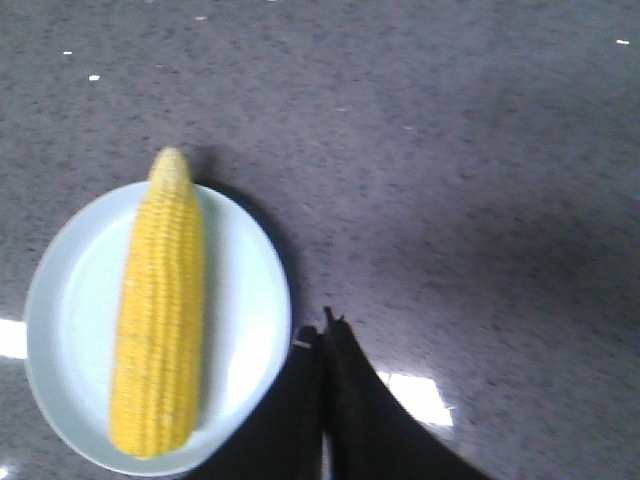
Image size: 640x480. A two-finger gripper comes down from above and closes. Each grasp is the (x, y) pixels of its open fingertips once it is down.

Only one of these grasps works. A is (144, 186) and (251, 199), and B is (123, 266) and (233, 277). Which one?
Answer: B

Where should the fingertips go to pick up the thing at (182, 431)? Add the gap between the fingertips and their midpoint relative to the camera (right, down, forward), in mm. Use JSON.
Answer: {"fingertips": [[110, 320], [237, 310]], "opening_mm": 87, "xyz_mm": [-90, 54, 309]}

